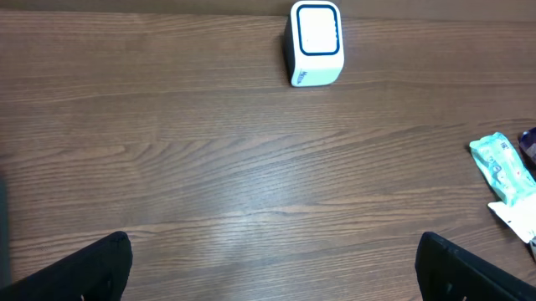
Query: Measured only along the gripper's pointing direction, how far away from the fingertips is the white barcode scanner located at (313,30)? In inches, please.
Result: Close to 16.6 inches.
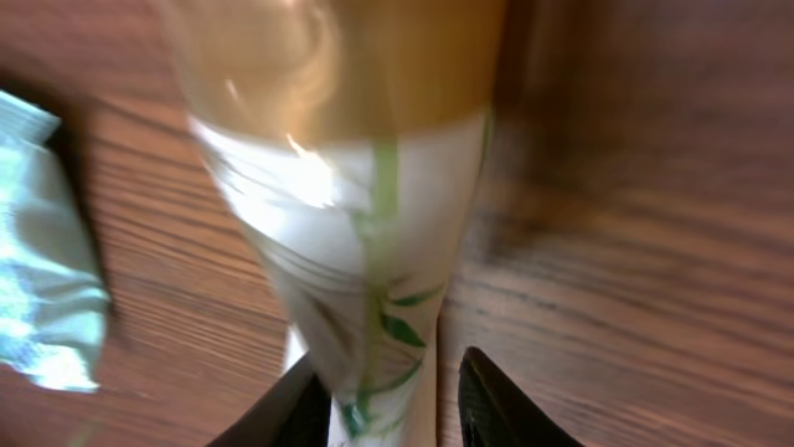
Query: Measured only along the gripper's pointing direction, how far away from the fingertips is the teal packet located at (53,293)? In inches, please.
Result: Close to 1.8 inches.
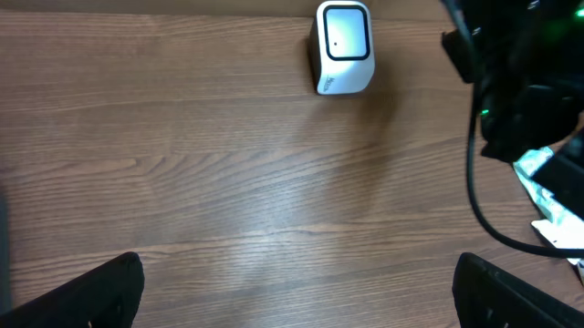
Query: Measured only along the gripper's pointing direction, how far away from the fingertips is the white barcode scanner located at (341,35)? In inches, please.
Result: Close to 16.5 inches.
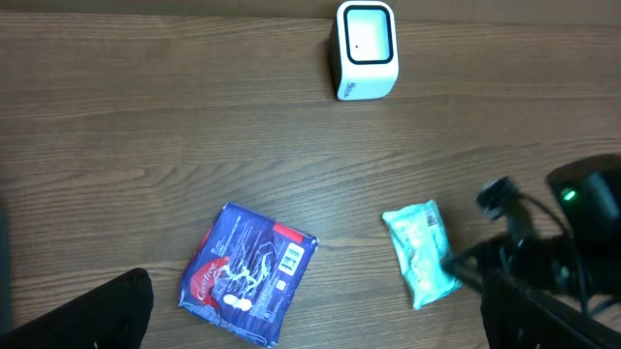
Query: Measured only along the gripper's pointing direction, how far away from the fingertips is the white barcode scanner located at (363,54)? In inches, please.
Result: Close to 16.1 inches.
